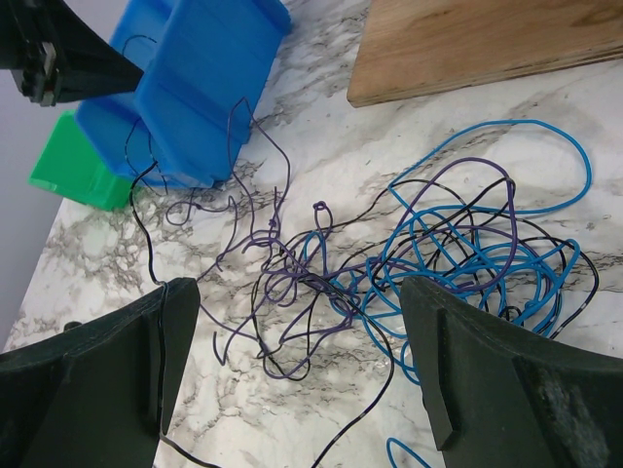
[INFO] the spot at pixel (137, 393)/the spot at pixel (598, 275) closer to camera: spot at pixel (137, 393)
[INFO] Distance (the spot at pixel (137, 393), the spot at pixel (482, 381)) (inches): 3.3
[INFO] closer one (the spot at pixel (109, 351), the spot at pixel (259, 296)): spot at pixel (109, 351)
[INFO] camera proximity the spot at pixel (482, 381) vs the spot at pixel (303, 66): spot at pixel (482, 381)
[INFO] depth of the spot at pixel (119, 435) (inches): 3.5
